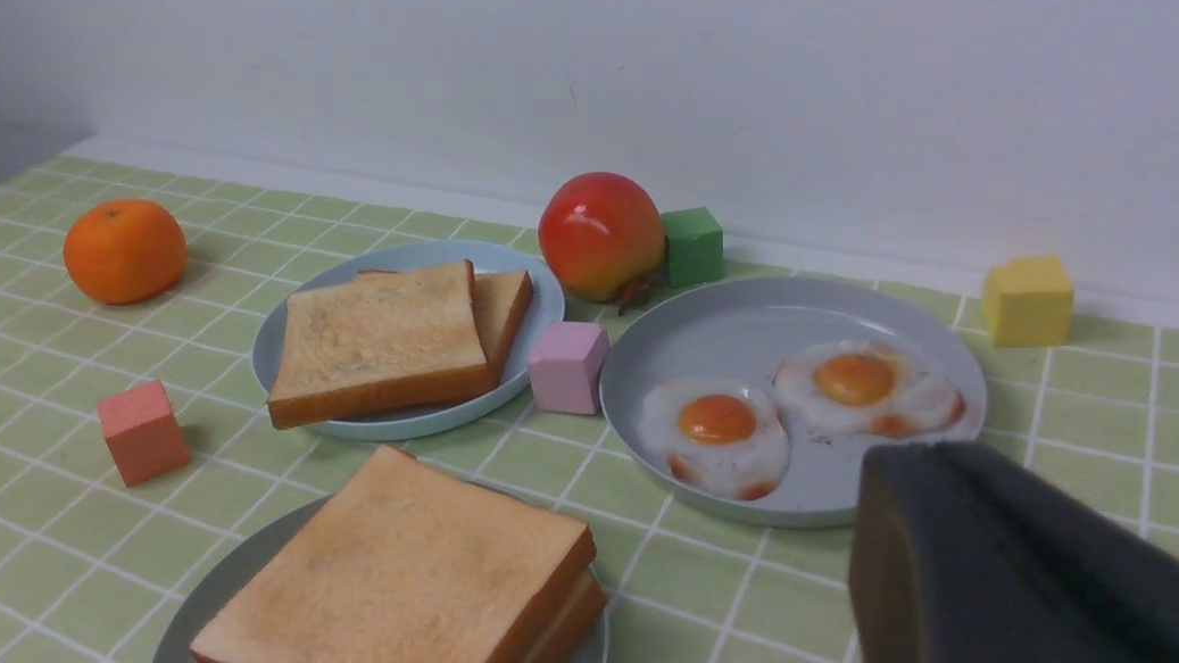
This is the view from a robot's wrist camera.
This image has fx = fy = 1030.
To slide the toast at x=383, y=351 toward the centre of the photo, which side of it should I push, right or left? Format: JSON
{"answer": "left"}
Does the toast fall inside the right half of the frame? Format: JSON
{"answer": "no"}
